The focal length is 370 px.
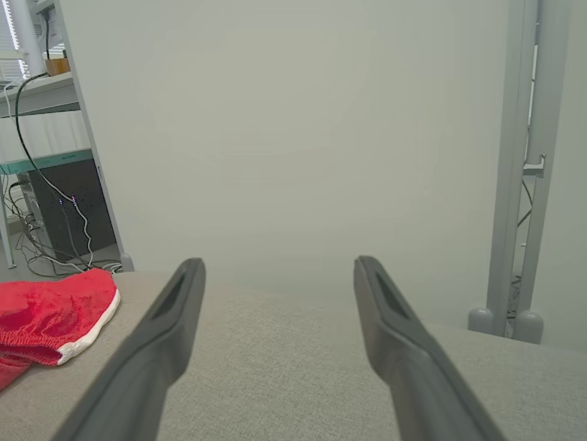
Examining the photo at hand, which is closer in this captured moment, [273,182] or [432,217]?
[432,217]

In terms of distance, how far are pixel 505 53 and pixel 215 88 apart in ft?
1.69

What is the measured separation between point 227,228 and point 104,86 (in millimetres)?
480

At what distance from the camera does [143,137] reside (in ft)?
2.93

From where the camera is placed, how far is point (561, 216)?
561 millimetres

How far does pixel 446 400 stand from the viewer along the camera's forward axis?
6.6cm

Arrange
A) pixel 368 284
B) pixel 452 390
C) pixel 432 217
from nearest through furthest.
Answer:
pixel 452 390 → pixel 368 284 → pixel 432 217

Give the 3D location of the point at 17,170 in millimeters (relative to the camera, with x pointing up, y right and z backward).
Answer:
(201, -1099, -1409)

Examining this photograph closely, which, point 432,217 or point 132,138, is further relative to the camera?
point 132,138

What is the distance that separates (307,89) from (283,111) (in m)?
0.06

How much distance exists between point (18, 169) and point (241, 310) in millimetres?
1419

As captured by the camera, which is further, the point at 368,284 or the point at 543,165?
the point at 543,165

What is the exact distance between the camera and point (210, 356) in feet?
1.18

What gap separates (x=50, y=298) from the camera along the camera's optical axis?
0.43m

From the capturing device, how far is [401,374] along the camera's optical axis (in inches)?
2.99

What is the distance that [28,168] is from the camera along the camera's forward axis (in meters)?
1.42

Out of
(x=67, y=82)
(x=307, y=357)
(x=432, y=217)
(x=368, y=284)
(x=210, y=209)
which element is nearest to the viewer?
(x=368, y=284)

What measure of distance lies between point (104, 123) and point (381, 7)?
2.377ft

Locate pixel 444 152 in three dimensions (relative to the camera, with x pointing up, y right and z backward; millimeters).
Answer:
(108, 240, -605)

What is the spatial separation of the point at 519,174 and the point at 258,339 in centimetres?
46.2

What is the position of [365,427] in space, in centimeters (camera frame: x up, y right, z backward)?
(-15.1, 5.2, -26.6)

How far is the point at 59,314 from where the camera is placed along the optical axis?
40.0 centimetres

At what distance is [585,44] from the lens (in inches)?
19.64
